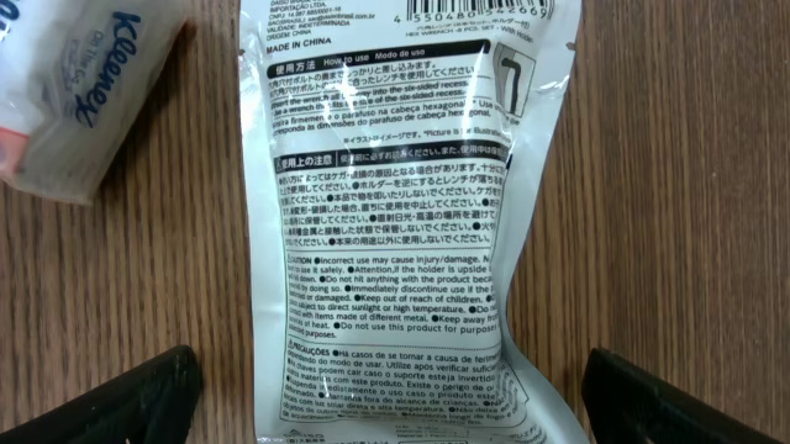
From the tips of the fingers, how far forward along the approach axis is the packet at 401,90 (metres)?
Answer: 0.013 metres.
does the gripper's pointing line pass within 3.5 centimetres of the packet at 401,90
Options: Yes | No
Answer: No
